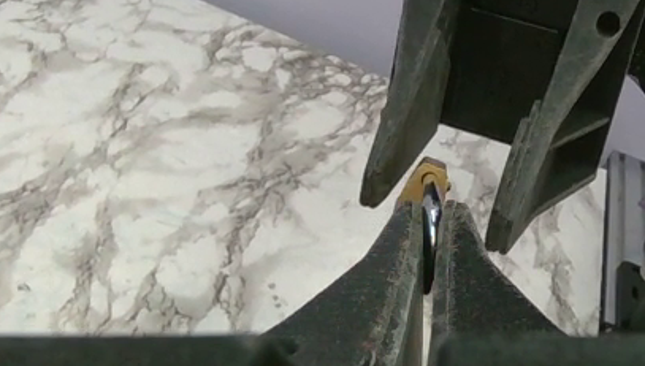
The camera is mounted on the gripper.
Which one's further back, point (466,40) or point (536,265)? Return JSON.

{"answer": "point (536,265)"}

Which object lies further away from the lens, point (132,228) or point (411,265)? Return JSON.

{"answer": "point (132,228)"}

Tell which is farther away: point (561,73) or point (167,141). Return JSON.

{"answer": "point (167,141)"}

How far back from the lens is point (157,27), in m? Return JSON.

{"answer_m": 0.814}

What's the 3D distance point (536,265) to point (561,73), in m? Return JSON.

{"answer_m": 0.469}

